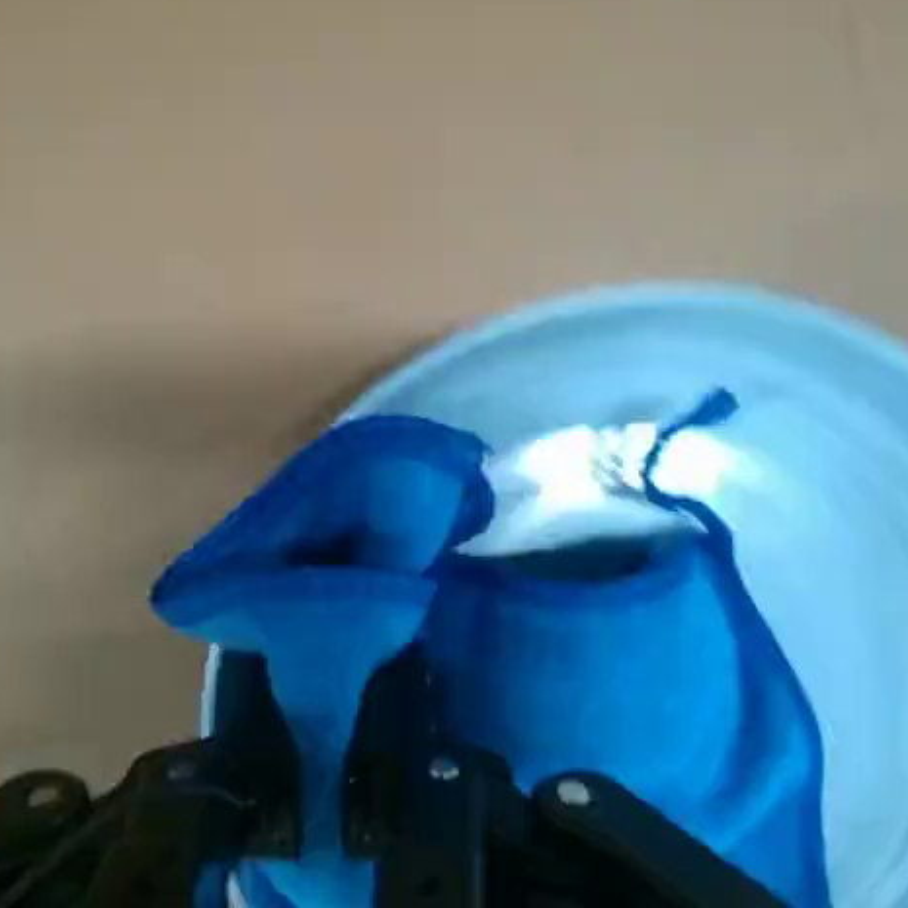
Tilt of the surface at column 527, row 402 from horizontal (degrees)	27
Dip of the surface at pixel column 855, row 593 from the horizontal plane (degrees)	7
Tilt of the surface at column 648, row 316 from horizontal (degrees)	50
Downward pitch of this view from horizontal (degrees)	83
